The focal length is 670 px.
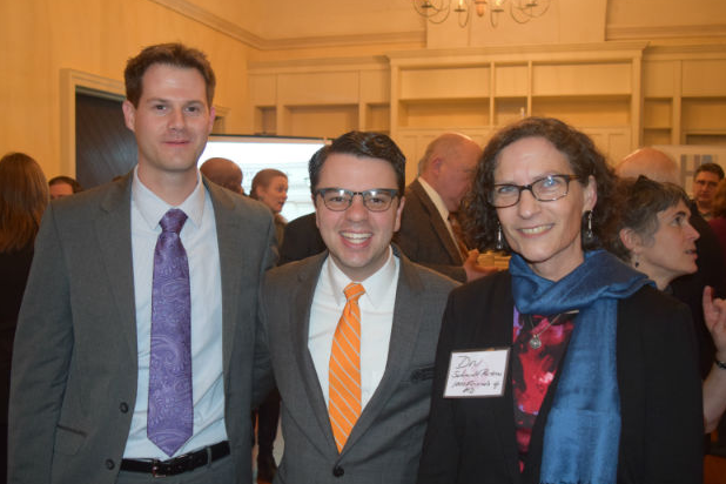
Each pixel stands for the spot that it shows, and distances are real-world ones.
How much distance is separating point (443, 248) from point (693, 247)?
1.29 meters

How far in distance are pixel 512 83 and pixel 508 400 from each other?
723 cm

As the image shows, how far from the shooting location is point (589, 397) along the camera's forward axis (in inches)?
52.6

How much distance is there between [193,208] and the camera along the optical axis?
68.4 inches

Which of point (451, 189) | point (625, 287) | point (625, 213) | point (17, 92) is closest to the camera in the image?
point (625, 287)

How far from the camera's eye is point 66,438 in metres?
1.59

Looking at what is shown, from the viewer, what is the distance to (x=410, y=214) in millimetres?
3442

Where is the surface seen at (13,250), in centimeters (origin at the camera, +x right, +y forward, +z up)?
(-145, 269, -4)

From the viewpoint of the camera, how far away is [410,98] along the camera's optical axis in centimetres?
841

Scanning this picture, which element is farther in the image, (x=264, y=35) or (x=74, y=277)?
(x=264, y=35)

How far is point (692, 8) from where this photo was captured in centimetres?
804

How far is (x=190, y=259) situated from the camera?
1714 millimetres

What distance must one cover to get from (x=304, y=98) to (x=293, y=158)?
2407mm

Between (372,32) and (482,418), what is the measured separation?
26.4 ft

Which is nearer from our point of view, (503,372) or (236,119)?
(503,372)

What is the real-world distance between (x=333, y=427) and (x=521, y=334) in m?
0.48

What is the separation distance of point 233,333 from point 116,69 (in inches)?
201

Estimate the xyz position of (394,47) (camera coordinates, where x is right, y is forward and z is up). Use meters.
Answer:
(0.40, 8.74, 2.53)

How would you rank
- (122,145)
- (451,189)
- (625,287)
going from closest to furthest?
(625,287)
(451,189)
(122,145)

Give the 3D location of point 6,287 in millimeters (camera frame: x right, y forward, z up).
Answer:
(-1474, 2670, -187)

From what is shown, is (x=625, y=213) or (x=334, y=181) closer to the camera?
(x=334, y=181)

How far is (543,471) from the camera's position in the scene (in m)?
1.35

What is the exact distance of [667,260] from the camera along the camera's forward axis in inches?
88.4
